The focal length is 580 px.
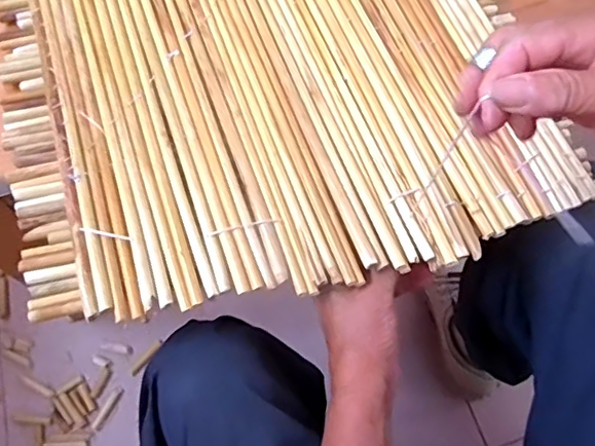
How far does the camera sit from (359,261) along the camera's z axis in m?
0.396

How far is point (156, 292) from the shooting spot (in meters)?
0.384

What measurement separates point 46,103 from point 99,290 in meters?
0.160

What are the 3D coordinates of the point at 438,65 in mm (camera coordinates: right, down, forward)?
(115, -130, 462)

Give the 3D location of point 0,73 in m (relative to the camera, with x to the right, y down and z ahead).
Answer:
(-0.241, -0.122, 0.454)

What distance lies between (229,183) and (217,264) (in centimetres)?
6.2

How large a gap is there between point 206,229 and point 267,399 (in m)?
0.119

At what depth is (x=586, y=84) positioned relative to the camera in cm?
24.0

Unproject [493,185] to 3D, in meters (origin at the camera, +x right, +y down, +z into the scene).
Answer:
(0.143, -0.029, 0.423)

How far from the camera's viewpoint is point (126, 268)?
15.32 inches

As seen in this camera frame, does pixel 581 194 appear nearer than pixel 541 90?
No

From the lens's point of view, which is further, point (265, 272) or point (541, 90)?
point (265, 272)

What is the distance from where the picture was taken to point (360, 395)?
1.221 ft

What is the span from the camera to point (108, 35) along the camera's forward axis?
46.2cm

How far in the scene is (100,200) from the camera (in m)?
0.407

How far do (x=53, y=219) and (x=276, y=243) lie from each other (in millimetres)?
161

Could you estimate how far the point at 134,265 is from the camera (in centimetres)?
39.1

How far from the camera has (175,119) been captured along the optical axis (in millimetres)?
437

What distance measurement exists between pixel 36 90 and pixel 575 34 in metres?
0.385

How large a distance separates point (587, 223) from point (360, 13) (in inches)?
9.64
